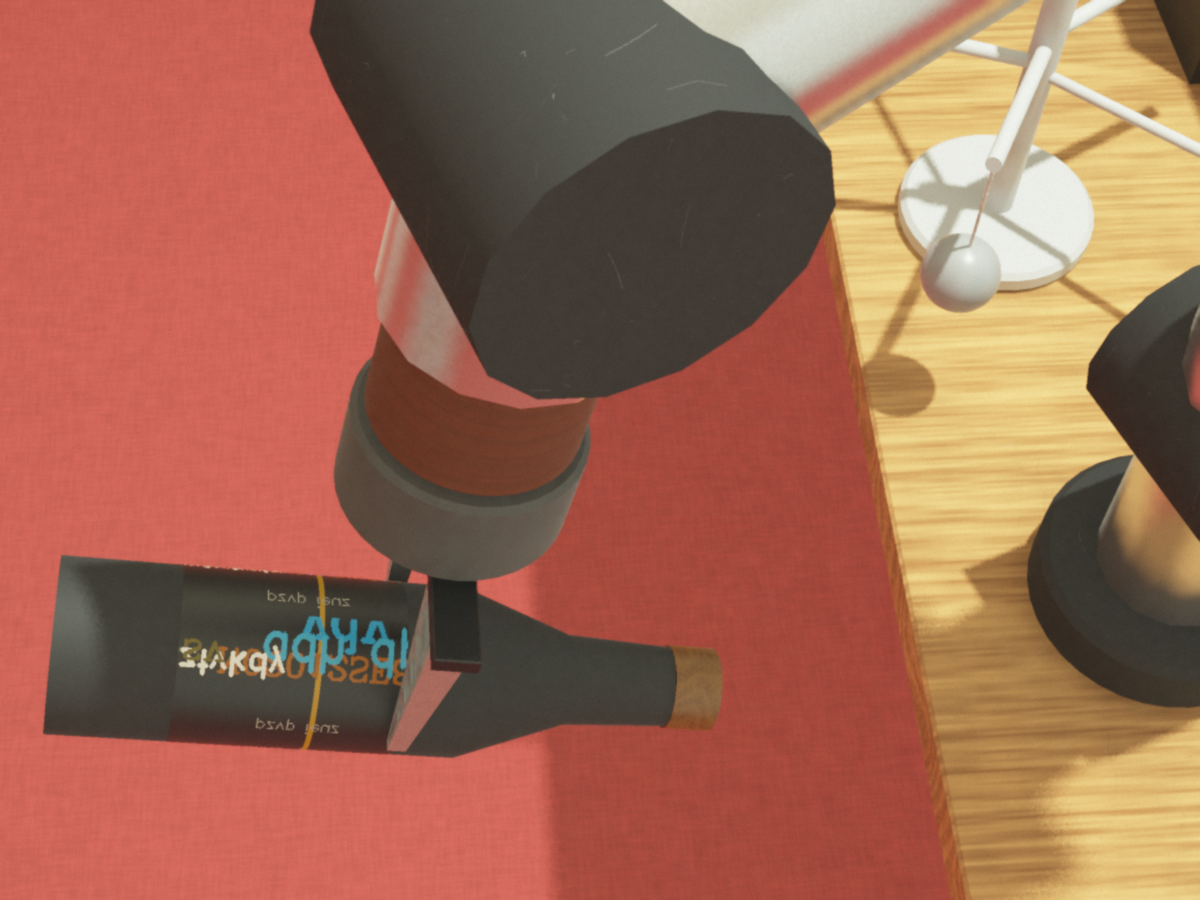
The difference in camera distance, the point at column 1017, row 266 minus the bottle at pixel column 330, row 665, is 16.8 inches.
The real-world distance between the bottle at pixel column 330, row 665 and the ball at pixel column 960, row 273 is approximately 17.0 inches.
Of the two, the point at column 439, row 96 and the ball at pixel column 960, row 273, the farther is the ball at pixel column 960, row 273.
From where the picture was taken, the point at column 215, row 708 is about 25.2 inches away.
The distance from the point at column 215, row 708 to the point at column 1017, row 266 is 23.2 inches.
